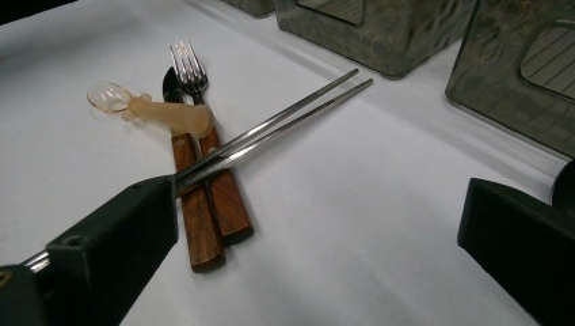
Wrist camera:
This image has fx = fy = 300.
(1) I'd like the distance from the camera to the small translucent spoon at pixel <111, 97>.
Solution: Around 9.6 inches
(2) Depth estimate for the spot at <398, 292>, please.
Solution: Around 4.8 inches
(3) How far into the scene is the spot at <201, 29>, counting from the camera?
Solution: Around 12.8 inches
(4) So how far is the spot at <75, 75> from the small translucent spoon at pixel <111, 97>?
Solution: Around 3.6 inches
